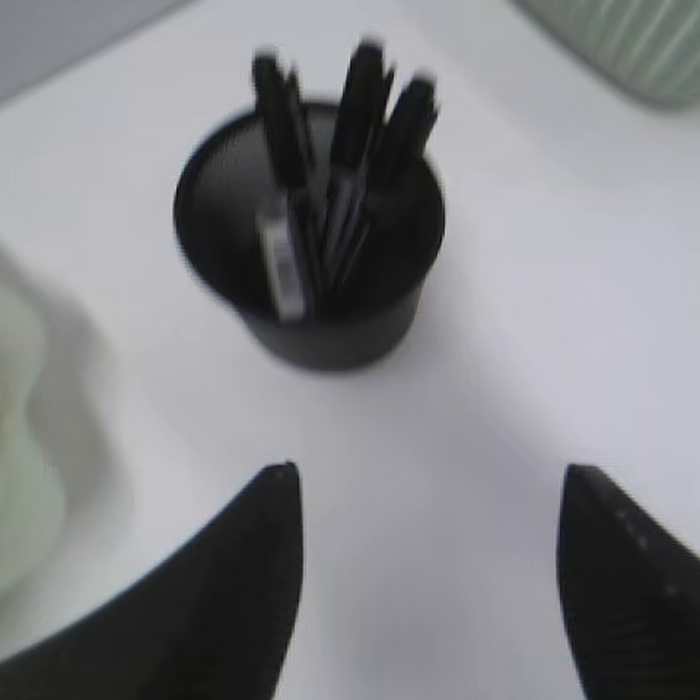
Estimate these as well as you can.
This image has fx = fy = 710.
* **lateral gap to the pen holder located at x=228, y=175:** 6.3 cm to the left.
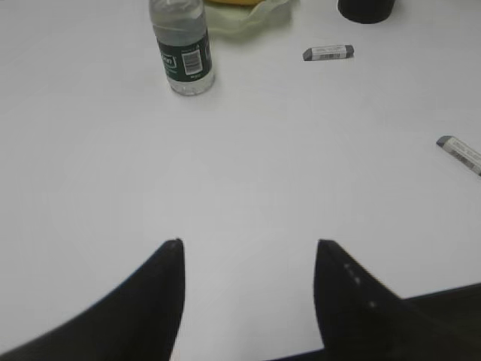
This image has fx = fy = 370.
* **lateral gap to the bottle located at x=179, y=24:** 7.0 cm to the left.
